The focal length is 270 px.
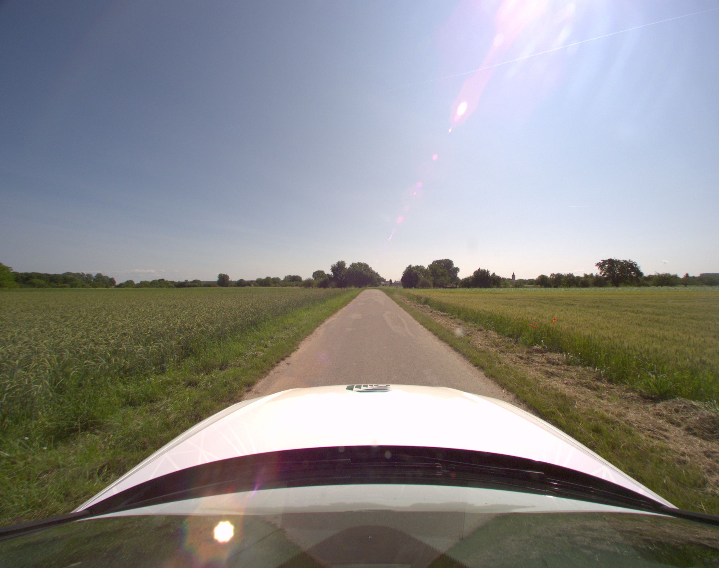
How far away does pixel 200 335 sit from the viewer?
5.80 meters

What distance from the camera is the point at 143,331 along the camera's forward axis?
537cm

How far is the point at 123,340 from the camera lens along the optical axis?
4.54 meters

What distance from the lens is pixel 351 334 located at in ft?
27.0

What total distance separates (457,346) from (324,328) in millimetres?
4809

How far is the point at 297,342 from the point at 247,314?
9.48 ft

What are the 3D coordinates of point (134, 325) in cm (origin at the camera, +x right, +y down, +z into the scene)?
(-460, 85, 539)

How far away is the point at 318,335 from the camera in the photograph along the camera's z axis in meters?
8.29

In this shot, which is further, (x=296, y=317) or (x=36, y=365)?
(x=296, y=317)

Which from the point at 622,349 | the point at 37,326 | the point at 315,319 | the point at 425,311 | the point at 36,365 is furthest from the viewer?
the point at 425,311

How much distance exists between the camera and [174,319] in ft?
20.0

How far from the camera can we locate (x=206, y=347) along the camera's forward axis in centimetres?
571

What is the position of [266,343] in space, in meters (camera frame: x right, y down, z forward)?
(-2.40, 1.49, 6.61)

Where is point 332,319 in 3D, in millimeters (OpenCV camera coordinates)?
(-1442, 1621, 12068)

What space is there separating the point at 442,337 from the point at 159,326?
6.65 meters

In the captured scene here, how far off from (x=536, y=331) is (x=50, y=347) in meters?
8.80

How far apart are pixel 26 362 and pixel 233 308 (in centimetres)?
592

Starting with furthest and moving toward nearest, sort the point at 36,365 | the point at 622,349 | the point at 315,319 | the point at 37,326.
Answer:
the point at 315,319, the point at 37,326, the point at 622,349, the point at 36,365

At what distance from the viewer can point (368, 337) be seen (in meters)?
7.60

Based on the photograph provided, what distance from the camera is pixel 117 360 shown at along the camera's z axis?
379 cm

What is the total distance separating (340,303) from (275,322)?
939 centimetres

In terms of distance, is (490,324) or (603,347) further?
(490,324)
